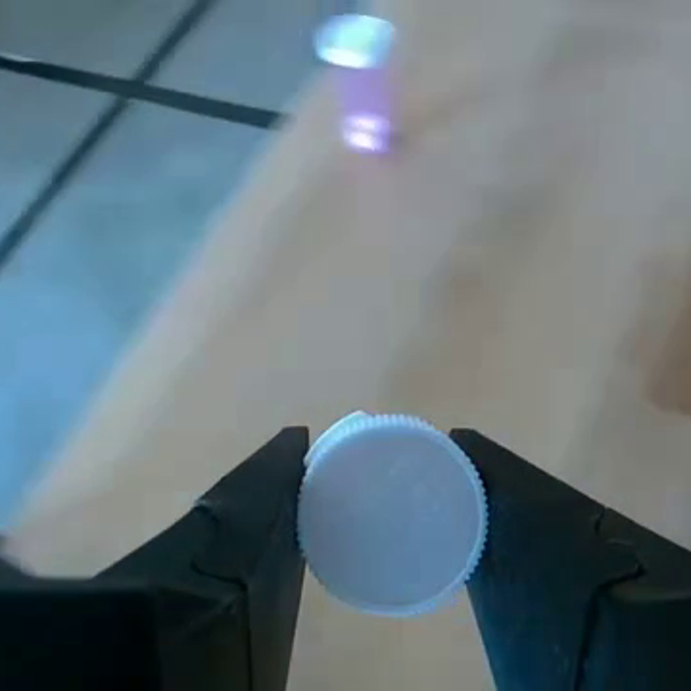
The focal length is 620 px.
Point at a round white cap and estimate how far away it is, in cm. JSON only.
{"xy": [394, 496], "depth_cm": 8.6}
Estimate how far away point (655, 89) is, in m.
0.294
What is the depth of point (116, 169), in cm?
178.4
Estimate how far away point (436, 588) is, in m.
0.085
